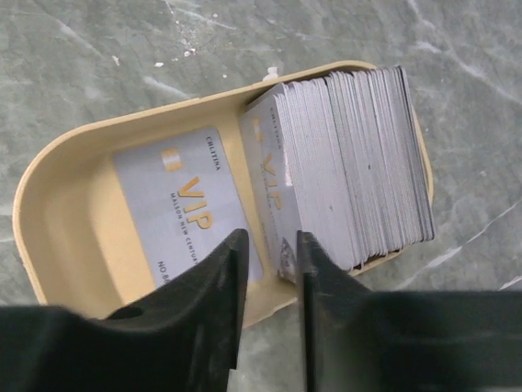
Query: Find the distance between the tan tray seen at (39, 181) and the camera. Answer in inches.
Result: roughly 6.6 inches
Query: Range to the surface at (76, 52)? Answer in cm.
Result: roughly 19.8 centimetres
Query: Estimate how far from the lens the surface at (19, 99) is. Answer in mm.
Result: roughly 191 millimetres
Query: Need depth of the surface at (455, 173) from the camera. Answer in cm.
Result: roughly 26.8 centimetres
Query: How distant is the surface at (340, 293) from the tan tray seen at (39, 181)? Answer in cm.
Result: roughly 13.8 centimetres
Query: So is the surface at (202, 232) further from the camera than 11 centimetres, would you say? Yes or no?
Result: yes
